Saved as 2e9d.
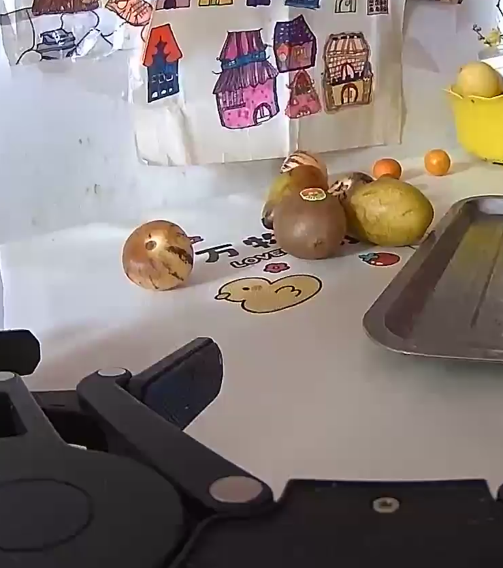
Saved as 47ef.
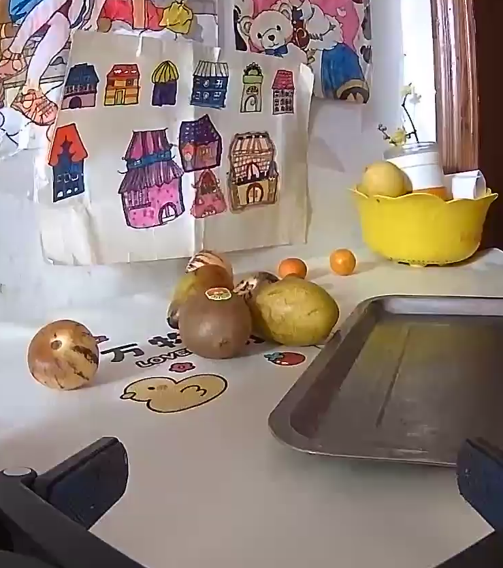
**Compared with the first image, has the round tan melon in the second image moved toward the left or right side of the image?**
left

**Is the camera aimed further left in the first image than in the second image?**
yes

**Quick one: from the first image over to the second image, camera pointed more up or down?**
up

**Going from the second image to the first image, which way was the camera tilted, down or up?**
down

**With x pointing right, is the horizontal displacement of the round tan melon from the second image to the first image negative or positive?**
positive

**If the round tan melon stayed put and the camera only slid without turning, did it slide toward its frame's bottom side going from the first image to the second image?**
no

